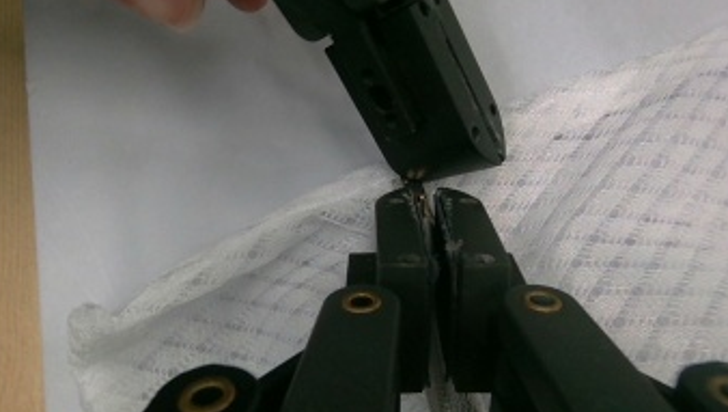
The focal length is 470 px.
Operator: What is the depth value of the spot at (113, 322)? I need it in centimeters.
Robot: Approximately 12.5 centimeters.
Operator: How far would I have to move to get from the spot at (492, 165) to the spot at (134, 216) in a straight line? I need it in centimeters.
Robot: My estimate is 10.5 centimeters.
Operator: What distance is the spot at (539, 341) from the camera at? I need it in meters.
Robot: It's about 0.059 meters away.
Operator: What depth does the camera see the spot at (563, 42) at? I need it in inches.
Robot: It's 5.3 inches away.
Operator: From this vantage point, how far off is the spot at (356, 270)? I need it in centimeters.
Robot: Somewhere near 8.2 centimeters.
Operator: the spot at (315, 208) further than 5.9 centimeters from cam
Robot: yes
